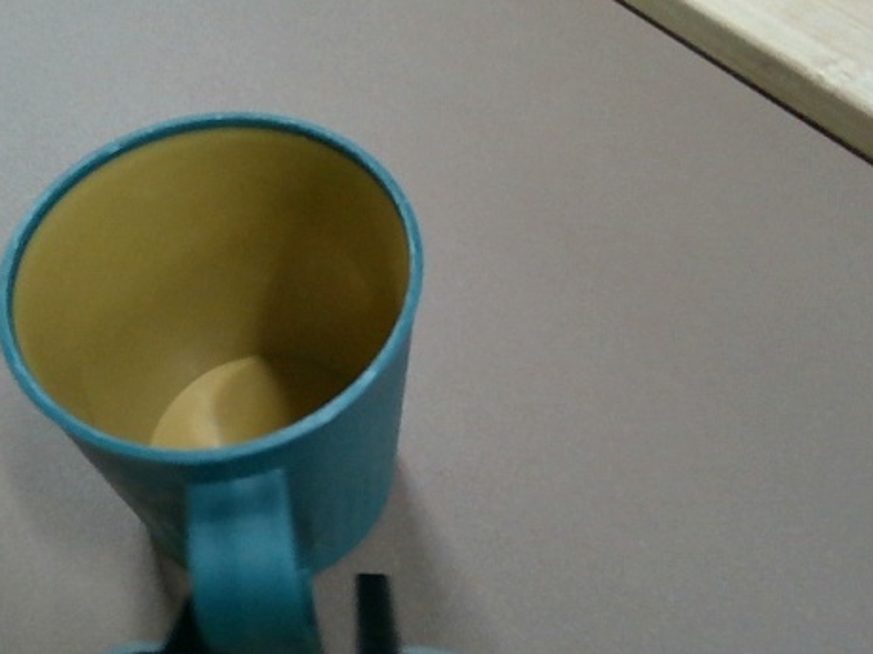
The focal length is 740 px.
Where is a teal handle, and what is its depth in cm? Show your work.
Position in the image: (250, 578)
Edge pixels: (194, 592), (306, 573)
Apparent size = sqrt((306 - 194)**2 + (592 - 573)**2) = 114 px
Real size ~ 1.8 cm
Distance = focal length * real size / apparent size = 740 * 1.8 / 114 = 11.7 cm
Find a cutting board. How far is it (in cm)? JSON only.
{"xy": [841, 46], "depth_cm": 29.1}
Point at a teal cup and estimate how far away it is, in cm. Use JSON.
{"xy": [208, 293], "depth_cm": 20.7}
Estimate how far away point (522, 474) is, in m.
0.219
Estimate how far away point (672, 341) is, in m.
0.241
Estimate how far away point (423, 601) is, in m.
0.201
